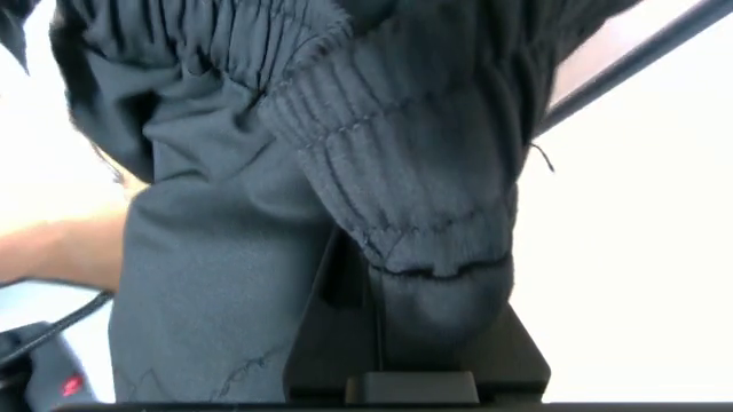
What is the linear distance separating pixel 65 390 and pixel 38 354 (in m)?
0.084

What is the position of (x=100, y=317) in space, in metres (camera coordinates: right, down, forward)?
(-0.502, 0.220, 0.704)

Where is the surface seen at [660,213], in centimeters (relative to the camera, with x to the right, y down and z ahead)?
(59.2, 2.0, 72.4)

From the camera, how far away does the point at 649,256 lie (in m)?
0.720

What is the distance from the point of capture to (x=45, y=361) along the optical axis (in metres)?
0.663

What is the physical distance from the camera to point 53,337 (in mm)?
671

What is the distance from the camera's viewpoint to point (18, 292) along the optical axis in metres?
0.687

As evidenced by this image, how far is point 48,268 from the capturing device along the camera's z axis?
0.909 m

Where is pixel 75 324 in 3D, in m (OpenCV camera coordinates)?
(-0.536, 0.227, 0.685)

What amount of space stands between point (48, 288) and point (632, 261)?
1131 millimetres

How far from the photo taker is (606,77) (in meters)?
0.341

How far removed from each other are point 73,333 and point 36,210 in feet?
1.475

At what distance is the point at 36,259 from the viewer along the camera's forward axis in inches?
35.65

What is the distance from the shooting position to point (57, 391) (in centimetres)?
65.2

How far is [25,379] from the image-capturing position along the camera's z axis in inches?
26.95
